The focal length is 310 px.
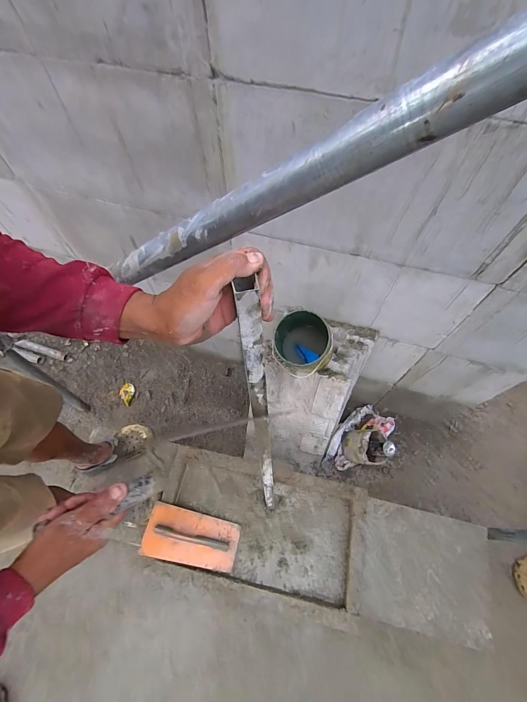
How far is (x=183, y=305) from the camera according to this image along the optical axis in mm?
308

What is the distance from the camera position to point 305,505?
108.4 centimetres

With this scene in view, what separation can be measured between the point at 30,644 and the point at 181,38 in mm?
2084

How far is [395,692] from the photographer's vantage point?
117.1 centimetres

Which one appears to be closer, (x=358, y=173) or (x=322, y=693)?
(x=358, y=173)

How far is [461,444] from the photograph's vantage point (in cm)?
159.0

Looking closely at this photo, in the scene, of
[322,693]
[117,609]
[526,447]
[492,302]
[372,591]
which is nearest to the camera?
[492,302]

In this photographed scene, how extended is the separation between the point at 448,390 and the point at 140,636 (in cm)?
164.0

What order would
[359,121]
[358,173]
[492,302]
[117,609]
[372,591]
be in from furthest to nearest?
[117,609] > [372,591] > [492,302] > [358,173] > [359,121]

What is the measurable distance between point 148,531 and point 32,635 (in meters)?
0.87

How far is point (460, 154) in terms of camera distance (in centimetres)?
55.6

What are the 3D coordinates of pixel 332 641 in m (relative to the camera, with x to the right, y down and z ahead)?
(0.275, 1.163, 1.222)

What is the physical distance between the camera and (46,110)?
76.2cm

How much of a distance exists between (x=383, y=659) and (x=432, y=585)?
0.52m

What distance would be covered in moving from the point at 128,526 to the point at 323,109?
1.30 metres

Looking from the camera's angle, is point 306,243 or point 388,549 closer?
point 306,243

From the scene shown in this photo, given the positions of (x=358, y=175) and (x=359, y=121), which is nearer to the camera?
(x=359, y=121)

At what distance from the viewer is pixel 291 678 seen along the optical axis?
1.19 metres

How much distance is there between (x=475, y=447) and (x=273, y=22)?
1877mm

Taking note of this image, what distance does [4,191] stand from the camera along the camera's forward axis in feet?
3.45

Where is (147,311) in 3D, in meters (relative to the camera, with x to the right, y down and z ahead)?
(-0.122, -0.042, 0.321)

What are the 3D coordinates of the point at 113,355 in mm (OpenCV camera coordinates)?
(-912, 27, 1855)

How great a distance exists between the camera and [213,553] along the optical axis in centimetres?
99.6
